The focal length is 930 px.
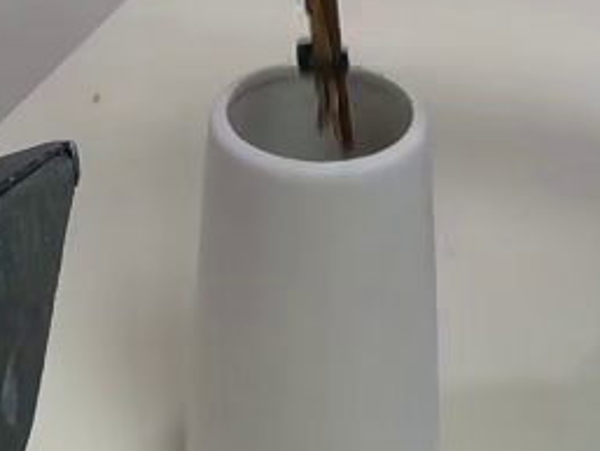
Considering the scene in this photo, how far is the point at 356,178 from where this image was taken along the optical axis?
214 mm

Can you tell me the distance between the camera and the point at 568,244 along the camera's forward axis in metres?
0.399

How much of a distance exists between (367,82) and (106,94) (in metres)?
0.278

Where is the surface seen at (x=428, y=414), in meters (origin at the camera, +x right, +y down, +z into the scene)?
(0.038, 0.055, 0.280)

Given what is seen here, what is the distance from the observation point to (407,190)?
225mm

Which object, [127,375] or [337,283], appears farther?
[127,375]

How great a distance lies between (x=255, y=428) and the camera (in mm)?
257

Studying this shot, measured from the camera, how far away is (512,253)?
0.394 metres

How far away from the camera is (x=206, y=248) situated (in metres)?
0.242

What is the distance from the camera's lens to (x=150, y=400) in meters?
0.332

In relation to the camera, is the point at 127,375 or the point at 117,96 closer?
the point at 127,375

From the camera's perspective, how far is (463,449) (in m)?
0.318

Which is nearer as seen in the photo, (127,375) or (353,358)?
(353,358)

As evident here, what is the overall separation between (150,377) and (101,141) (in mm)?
159

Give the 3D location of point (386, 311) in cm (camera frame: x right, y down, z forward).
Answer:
(2.2, 2.2, 24.1)

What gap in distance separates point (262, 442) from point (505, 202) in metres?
0.205

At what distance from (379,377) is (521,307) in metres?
0.136

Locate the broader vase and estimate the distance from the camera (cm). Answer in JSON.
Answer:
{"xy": [316, 337], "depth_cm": 23.6}
